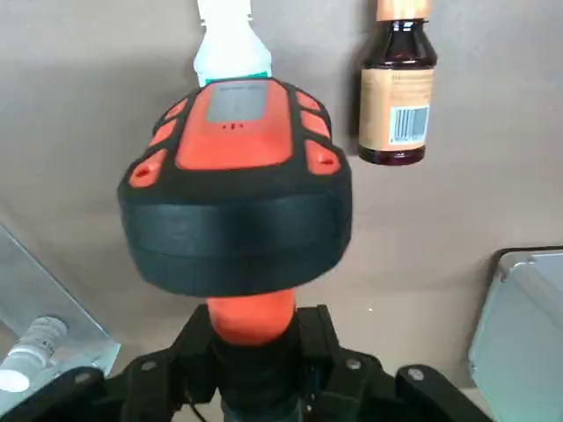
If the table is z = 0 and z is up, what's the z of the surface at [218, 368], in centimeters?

17

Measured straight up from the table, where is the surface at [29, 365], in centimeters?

5

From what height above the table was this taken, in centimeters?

24

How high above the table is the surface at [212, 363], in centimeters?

17

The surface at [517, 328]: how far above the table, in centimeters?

5

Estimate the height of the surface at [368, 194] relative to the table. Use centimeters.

0

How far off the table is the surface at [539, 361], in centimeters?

8

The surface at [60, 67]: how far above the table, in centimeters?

0

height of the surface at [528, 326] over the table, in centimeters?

6

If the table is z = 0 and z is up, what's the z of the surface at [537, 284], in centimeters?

5

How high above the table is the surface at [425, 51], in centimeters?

3

